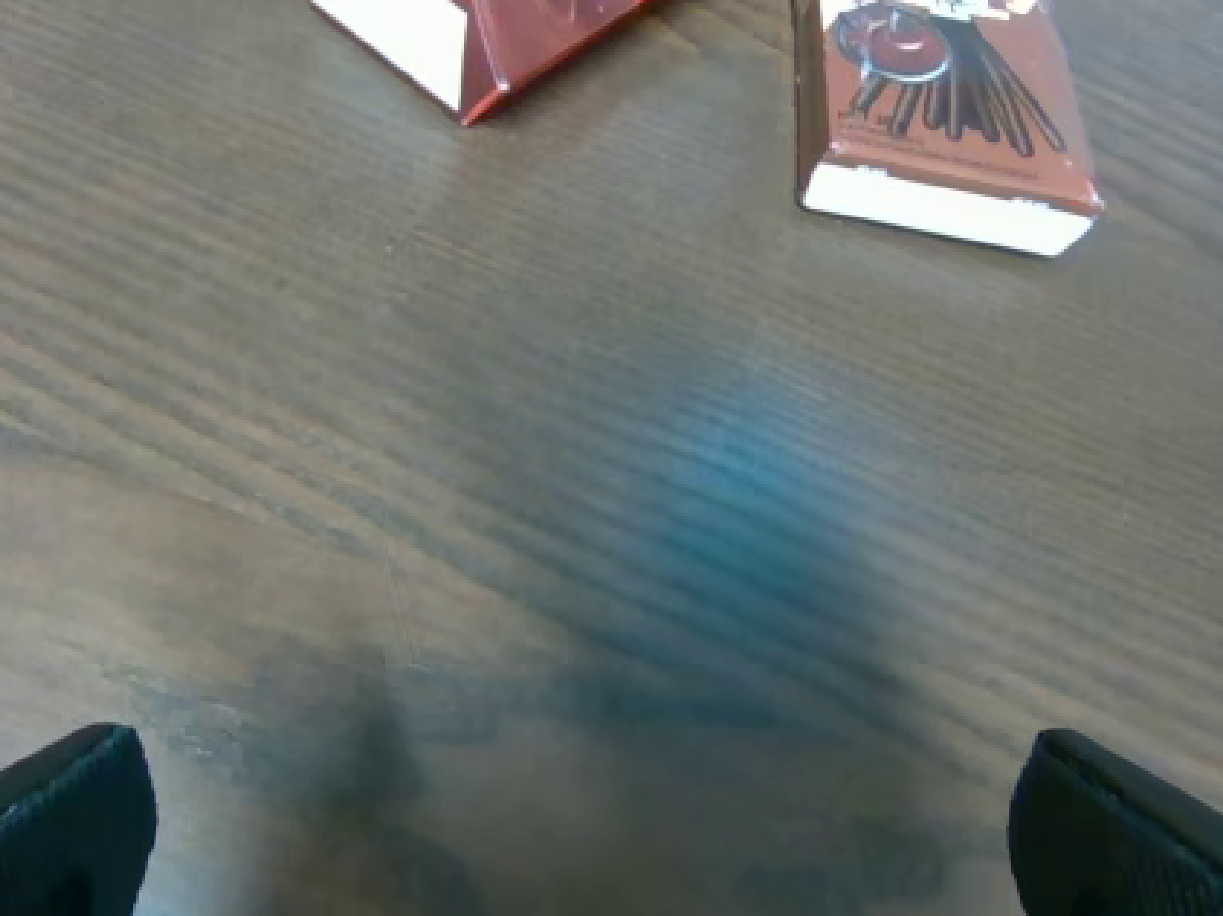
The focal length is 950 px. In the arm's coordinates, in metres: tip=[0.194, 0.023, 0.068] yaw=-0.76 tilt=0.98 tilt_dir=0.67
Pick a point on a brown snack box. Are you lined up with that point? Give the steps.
Brown snack box: at (946, 152)
Going straight down, the gripper lands at: (474, 857)
Error right in the image ≈ 0.107 m
Error up in the image ≈ 0.165 m
Image right, in the arm's axes = (cos(yaw), sin(yaw)) = (cos(-0.76), sin(-0.76)) = (0.725, -0.689)
Image up, in the arm's axes = (-sin(yaw), cos(yaw)) = (0.689, 0.725)
Move = error right · image right + error up · image up = 0.107 · (0.725, -0.689) + 0.165 · (0.689, 0.725) = (0.191, 0.046) m
Target = tip + move = (0.194, 0.023) + (0.191, 0.046) = (0.385, 0.069) m
Distance to move = √(0.191² + 0.046²) = 0.196 m
Lined up (within 0.02 m)? 0.196 ≥ 0.02, so no
